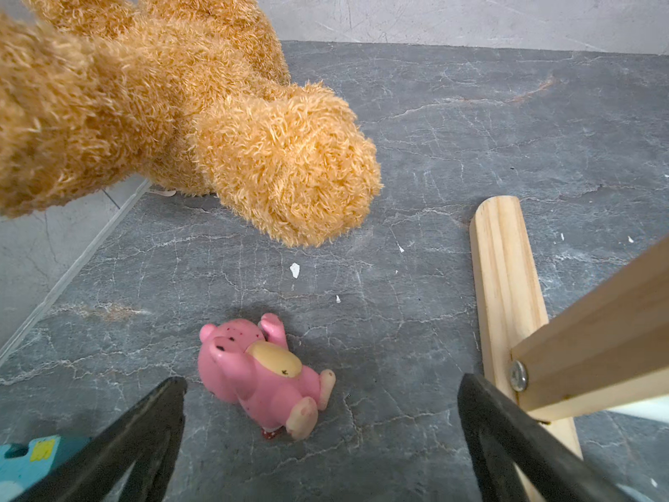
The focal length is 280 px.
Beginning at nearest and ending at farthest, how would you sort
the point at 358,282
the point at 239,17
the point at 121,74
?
1. the point at 121,74
2. the point at 358,282
3. the point at 239,17

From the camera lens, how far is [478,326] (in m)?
0.160

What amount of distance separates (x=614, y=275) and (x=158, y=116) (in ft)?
0.647

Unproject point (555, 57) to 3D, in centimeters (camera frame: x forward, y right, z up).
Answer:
(31.6, 24.5, 20.3)

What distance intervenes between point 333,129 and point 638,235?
20.9cm

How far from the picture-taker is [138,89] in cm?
13.0

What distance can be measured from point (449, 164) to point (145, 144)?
21.2 centimetres

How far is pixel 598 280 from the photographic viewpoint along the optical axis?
172mm

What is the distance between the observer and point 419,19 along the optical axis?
0.349 metres

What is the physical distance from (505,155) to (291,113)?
0.194m

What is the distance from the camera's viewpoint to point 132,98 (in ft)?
0.411

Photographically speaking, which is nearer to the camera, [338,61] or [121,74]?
[121,74]

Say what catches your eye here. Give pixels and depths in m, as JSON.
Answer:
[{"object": "teddy bear", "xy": [140, 108], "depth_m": 0.129}]

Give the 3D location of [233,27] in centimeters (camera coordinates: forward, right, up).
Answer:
(23.0, -8.7, 17.9)

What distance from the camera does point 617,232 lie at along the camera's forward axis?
0.621 ft

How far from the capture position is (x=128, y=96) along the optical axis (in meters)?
0.121

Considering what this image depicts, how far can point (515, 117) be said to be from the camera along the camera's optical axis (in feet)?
0.858

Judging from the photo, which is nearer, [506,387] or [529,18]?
[506,387]
